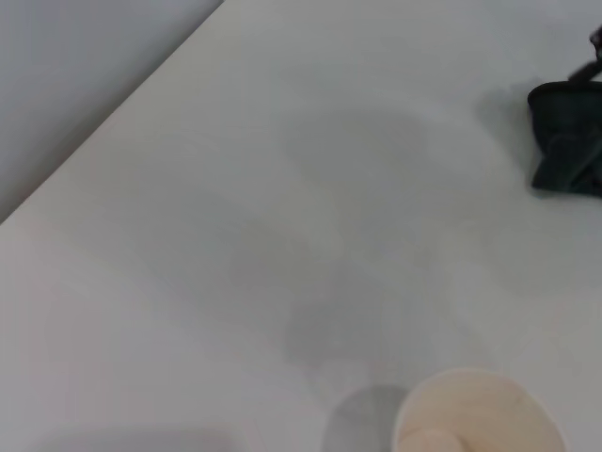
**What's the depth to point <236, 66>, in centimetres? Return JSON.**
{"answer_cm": 45.1}

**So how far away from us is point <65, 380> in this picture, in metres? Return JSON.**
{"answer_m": 0.322}

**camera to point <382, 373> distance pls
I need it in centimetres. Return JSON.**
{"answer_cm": 33.3}

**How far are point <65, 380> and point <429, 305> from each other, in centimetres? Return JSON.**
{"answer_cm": 21.7}

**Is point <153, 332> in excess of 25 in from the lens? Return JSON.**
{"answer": false}

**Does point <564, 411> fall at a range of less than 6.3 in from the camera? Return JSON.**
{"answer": false}

